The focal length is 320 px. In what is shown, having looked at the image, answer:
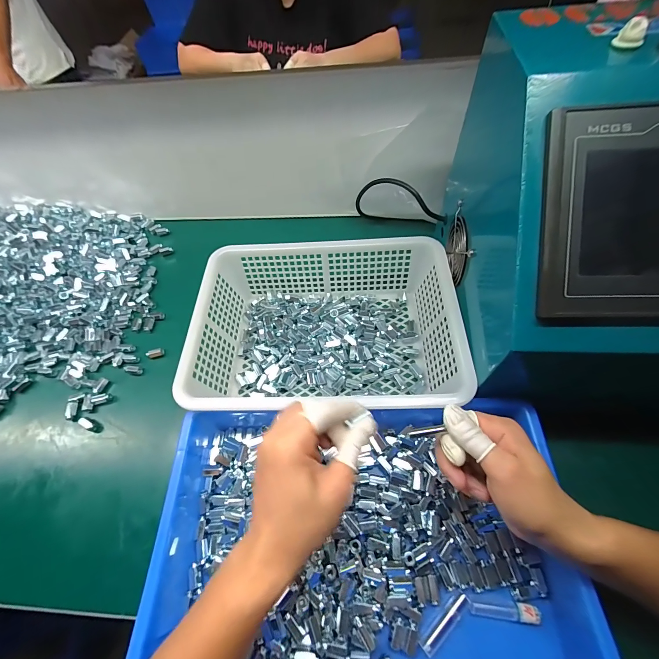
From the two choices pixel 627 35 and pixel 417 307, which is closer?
pixel 627 35

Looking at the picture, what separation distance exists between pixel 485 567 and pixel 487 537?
25mm

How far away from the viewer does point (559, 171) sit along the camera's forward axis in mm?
224

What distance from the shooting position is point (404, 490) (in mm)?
331

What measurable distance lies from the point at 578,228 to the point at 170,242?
0.597 metres

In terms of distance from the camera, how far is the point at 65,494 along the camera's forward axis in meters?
0.371

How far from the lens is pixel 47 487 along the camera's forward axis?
375mm

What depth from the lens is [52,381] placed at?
17.66 inches

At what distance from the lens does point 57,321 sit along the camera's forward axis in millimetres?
484

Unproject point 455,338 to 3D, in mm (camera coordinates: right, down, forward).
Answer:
(139, 10, 349)

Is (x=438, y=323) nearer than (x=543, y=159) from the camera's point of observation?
No

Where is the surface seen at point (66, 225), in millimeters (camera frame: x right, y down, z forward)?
(-472, -187, 565)

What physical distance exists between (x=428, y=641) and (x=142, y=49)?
88.93 inches

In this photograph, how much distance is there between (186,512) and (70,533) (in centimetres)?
14.8

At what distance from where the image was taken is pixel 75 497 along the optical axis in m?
0.369

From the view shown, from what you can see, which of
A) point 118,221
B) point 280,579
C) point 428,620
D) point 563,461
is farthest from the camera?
point 118,221

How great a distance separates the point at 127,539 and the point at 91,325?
0.308 metres

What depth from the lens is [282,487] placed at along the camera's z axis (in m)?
0.215

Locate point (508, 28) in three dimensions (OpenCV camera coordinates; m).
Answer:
(0.155, -0.261, 0.273)

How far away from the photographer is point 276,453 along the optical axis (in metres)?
0.224

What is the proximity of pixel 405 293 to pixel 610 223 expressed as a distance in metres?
0.271

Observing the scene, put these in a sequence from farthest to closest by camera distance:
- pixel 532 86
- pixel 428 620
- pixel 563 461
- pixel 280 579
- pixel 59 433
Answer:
pixel 59 433 > pixel 563 461 > pixel 428 620 > pixel 532 86 > pixel 280 579

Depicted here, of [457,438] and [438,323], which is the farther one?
[438,323]
